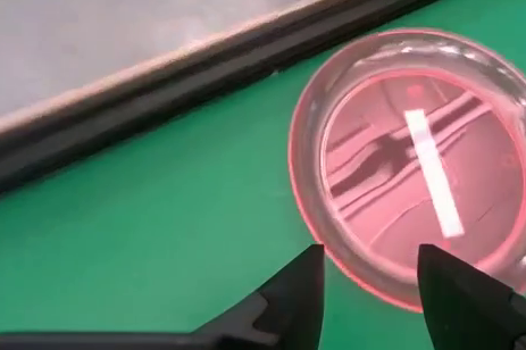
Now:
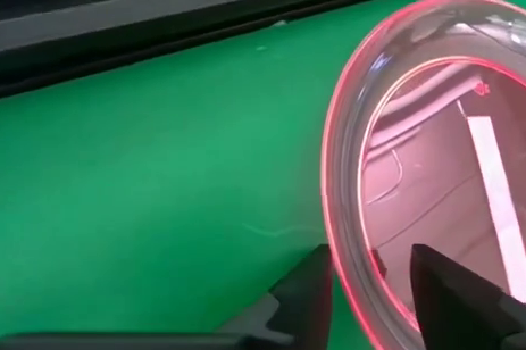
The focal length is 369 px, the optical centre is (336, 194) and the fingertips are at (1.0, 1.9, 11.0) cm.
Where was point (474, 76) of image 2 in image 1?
[400, 83]
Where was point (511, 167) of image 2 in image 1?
[441, 139]
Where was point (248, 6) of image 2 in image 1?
[252, 67]
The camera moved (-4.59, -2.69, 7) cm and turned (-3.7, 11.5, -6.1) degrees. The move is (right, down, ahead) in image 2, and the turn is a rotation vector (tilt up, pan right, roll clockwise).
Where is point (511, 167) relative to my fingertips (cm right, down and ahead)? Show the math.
Match in image 1: (441, 139)
Lens distortion: small
Corrected for the turn = (441, 139) rotated by (3.7, -11.5, 6.1) degrees = (371, 124)
Shift in x = 371 - 511 = -140 px
Pixels from centre = 371 - 336 = 35 px
Depth = (focal length * move right - pixels from centre * move ahead) / shift = (369 * (-4.59) - 35 * 7) / (-140) = (-1693.71 - 245) / (-140) = -1938.71 / (-140) = 13.8 cm
Right of the camera = (x - centre x) * depth / focal length = (511 - 336) * 13.8 / 369 = 6.5 cm
Down from the camera = (y - centre y) * depth / focal length = (167 - 194) * 13.8 / 369 = -1.0 cm
From the fingertips = (right, down, depth) - fingertips = (6.5, -1.0, 13.8) - (1.0, 1.9, 11.0) = (5.5, -2.9, 2.8) cm
If I closed now, would that point be between the fingertips? no
